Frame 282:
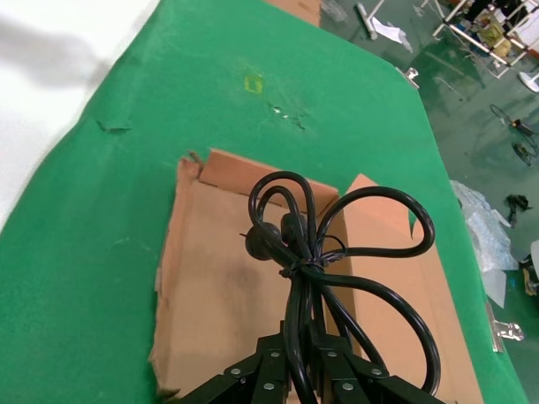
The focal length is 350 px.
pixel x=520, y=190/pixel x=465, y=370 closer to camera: pixel x=465, y=370
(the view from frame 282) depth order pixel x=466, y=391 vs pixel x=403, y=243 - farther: pixel x=403, y=243
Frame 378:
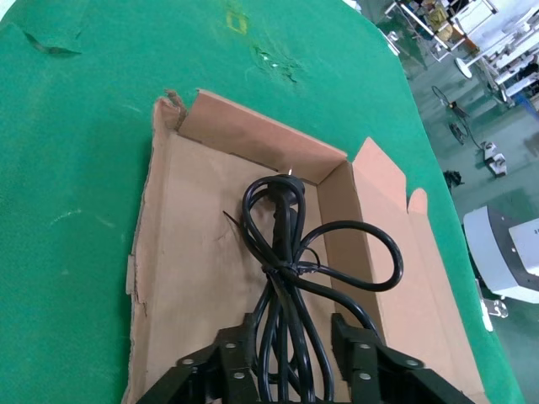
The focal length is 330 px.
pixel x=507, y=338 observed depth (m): 2.099
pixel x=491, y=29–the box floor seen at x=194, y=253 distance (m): 5.745
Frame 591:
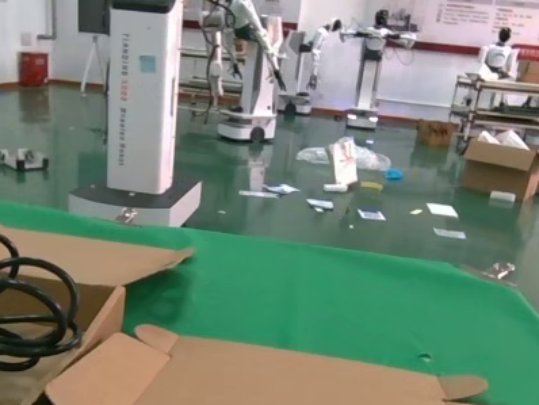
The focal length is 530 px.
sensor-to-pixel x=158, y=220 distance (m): 2.465
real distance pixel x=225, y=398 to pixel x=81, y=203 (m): 2.264
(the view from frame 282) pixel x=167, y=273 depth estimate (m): 0.320
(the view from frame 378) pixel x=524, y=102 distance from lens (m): 5.105
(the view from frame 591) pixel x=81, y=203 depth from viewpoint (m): 2.461
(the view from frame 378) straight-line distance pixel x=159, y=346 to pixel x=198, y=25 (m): 0.360
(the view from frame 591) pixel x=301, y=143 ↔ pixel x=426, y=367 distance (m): 5.422
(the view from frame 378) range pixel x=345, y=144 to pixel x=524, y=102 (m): 6.225
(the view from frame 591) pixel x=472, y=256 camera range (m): 3.213
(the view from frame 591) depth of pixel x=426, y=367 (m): 0.496
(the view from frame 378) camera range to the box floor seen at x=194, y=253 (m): 0.266
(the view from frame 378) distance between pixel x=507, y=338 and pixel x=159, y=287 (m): 2.586
